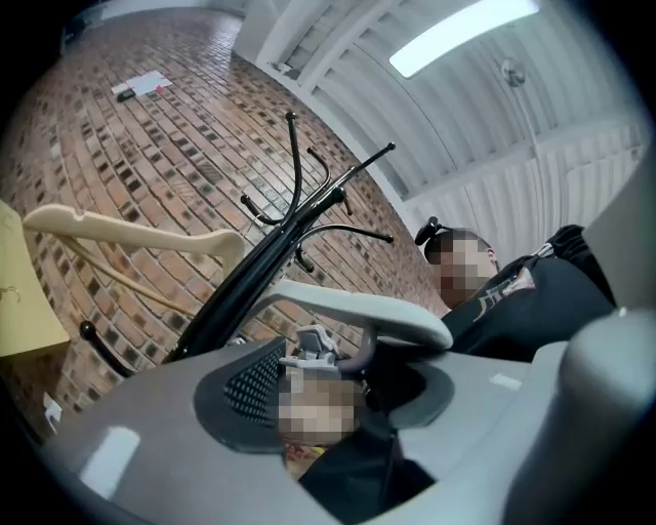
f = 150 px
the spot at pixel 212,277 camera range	0.399 meters.
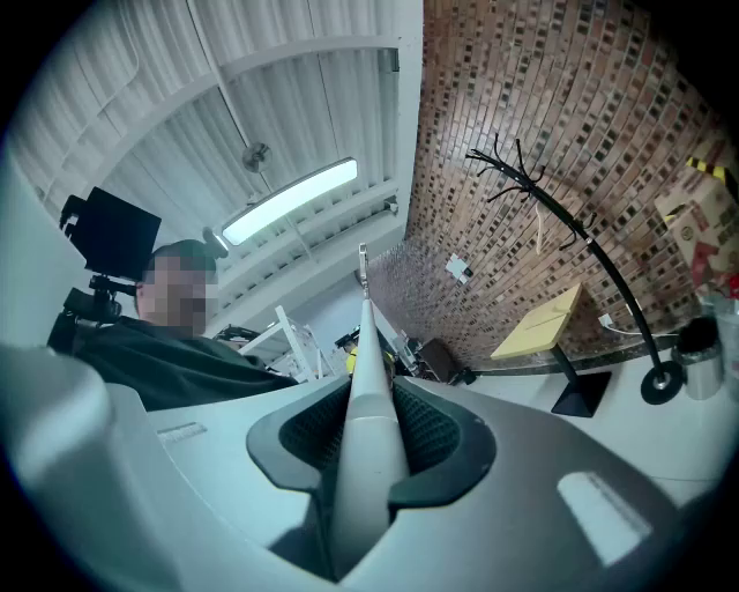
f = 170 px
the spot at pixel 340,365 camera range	2.502 meters.
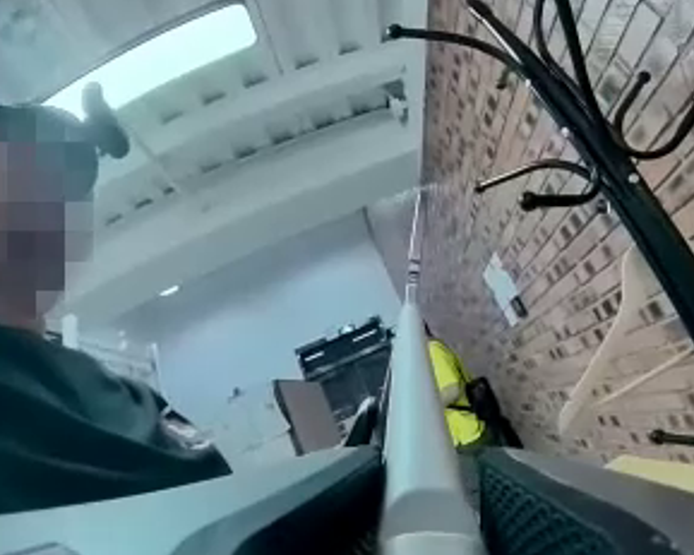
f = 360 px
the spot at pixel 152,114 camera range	1.701 meters.
